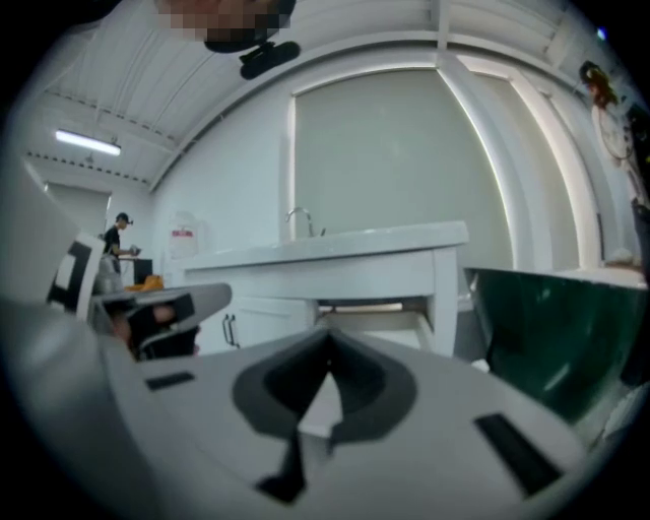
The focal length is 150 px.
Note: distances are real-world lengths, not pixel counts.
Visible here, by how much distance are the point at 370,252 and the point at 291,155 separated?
1220 mm

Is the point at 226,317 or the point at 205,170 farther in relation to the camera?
the point at 205,170

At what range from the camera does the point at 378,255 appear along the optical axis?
303 millimetres

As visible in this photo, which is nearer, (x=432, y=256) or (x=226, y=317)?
(x=432, y=256)

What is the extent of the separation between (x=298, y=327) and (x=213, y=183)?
5.396 feet

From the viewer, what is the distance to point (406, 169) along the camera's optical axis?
0.84 meters

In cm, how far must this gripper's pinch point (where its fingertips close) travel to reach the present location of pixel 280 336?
34.5

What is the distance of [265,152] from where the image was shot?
1.01m

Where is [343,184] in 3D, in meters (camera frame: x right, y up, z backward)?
(0.108, 0.488, -0.979)

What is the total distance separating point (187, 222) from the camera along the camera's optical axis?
1.11 m

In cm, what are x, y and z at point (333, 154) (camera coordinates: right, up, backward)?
(4.3, 74.6, -100.5)

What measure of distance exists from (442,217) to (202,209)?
205.3 centimetres

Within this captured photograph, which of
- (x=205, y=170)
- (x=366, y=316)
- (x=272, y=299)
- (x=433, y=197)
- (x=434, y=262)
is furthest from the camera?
(x=205, y=170)

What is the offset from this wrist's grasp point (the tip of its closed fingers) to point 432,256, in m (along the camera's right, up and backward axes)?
(0.214, 0.052, -0.163)

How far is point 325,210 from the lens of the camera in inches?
40.21

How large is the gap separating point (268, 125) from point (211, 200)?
873 millimetres

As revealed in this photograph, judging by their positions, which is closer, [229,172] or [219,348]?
[219,348]

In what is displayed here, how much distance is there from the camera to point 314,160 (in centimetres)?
105.6

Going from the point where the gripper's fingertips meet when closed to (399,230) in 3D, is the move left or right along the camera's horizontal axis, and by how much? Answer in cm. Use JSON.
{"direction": "right", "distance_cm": 14.9}

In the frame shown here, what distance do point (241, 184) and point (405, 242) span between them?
1301 millimetres

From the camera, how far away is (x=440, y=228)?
259 mm

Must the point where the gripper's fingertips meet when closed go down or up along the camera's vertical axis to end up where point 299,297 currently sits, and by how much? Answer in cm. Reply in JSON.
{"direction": "down", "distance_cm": 4.8}

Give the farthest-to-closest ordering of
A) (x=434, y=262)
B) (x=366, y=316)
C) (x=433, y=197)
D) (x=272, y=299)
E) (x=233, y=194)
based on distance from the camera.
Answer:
(x=233, y=194) > (x=433, y=197) > (x=272, y=299) > (x=366, y=316) > (x=434, y=262)

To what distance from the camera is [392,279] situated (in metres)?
0.29

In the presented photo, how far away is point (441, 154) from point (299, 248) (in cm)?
111.8

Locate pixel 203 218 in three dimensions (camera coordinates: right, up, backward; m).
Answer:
(-1.246, 0.372, -1.262)

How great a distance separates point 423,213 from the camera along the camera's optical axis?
813 mm
